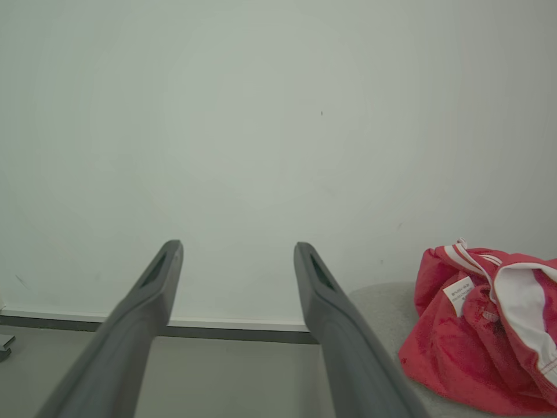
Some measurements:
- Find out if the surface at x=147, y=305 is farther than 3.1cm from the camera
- Yes
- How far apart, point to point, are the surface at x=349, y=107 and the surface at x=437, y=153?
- About 20.3cm
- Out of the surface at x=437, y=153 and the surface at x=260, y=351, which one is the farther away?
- The surface at x=260, y=351
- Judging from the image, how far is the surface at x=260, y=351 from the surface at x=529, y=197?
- About 71.6cm
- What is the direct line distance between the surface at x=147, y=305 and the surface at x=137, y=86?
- About 65.2cm
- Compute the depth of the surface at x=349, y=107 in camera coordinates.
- About 60.1cm
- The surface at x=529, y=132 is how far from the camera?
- About 60.5cm
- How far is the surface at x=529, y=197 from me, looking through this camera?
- About 64.5cm
